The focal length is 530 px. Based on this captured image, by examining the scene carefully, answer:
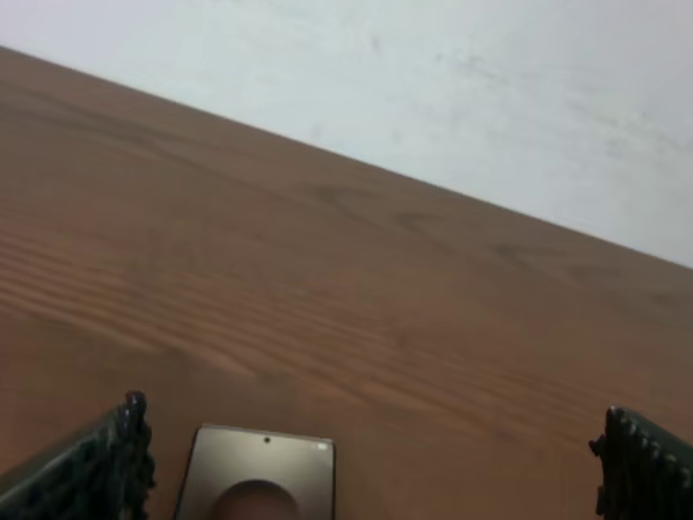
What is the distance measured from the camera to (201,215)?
44.9cm

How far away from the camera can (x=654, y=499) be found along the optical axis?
7.5 cm

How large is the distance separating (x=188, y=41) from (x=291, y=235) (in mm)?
256

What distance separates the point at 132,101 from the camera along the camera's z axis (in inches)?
22.51

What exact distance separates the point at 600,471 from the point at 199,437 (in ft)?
0.865

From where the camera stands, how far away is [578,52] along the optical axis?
528 mm

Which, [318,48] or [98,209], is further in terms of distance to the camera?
[318,48]

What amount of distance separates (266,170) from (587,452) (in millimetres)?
381

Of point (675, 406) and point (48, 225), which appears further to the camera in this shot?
point (675, 406)

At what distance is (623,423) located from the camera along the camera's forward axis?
8.5cm

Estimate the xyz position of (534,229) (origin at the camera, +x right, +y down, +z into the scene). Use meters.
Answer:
(0.222, -0.037, 0.611)

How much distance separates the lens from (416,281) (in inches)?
18.19

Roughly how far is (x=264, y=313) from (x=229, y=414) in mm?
88

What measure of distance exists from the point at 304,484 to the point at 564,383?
0.776ft

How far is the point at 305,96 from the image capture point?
582 millimetres

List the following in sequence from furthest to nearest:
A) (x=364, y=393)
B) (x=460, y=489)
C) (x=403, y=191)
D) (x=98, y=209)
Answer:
(x=403, y=191) → (x=98, y=209) → (x=364, y=393) → (x=460, y=489)

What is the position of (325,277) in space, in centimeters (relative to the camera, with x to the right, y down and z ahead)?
(-1.6, 1.4, 43.1)

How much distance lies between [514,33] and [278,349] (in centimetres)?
39.9

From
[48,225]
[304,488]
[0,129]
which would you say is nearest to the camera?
[304,488]

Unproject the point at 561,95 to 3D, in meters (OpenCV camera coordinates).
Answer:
(0.234, -0.179, 0.554)

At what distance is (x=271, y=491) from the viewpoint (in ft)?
0.892

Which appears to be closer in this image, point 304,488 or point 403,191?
point 304,488

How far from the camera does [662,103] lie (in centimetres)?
54.8
